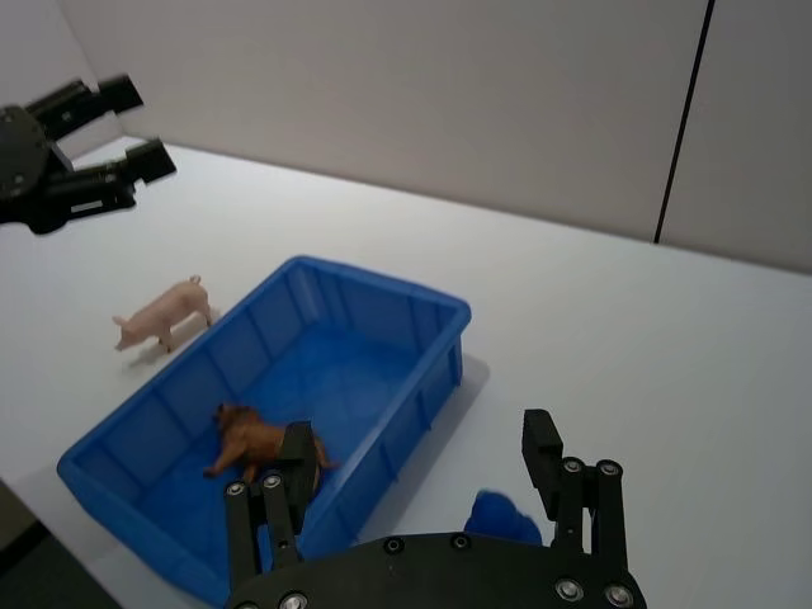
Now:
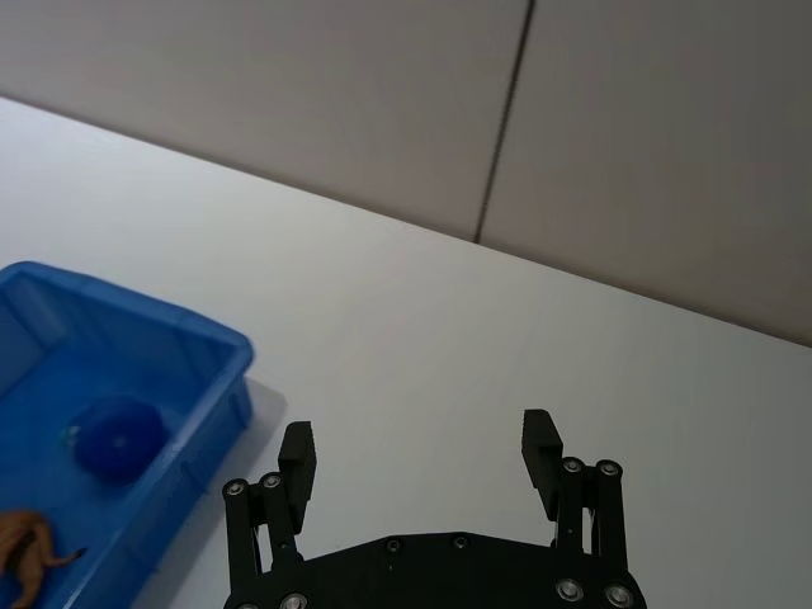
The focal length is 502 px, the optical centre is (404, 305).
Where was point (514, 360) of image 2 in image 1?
[705, 342]
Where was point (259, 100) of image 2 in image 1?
[456, 138]
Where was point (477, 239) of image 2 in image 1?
[657, 240]
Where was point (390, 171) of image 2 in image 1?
[570, 186]
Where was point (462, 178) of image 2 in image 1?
[641, 183]
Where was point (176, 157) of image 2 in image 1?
[386, 194]
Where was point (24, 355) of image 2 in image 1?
[294, 328]
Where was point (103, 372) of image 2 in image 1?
[346, 343]
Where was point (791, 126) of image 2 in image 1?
out of view
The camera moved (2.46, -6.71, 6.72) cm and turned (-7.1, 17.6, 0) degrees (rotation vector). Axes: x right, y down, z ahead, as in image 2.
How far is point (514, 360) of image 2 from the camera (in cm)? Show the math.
In image 1: (705, 342)
Lens distortion: small
Corrected for the turn = (705, 342) rotated by (7.1, -17.6, 0) degrees = (523, 279)
Disparity in y = 279 − 360 = -81 px
Pixels from centre = 279 − 305 = -26 px
Depth = (focal length × move down − pixels from centre × move ahead) ÷ disparity = (502 × (-6.71) − (-26) × 6.72) ÷ (-81) = (-3368.42 − (-174.72)) ÷ (-81) = -3193.7 ÷ (-81) = 39.4 cm
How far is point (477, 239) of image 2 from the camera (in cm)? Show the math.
In image 1: (657, 240)
Lens distortion: small
Corrected for the turn = (657, 240) rotated by (7.1, -17.6, 0) degrees = (488, 185)
Disparity in y = 185 − 239 = -54 px
Pixels from centre = 185 − 305 = -120 px
Depth = (focal length × move down − pixels from centre × move ahead) ÷ disparity = (502 × (-6.71) − (-120) × 6.72) ÷ (-54) = (-3368.42 − (-806.4)) ÷ (-54) = -2562.02 ÷ (-54) = 47.4 cm
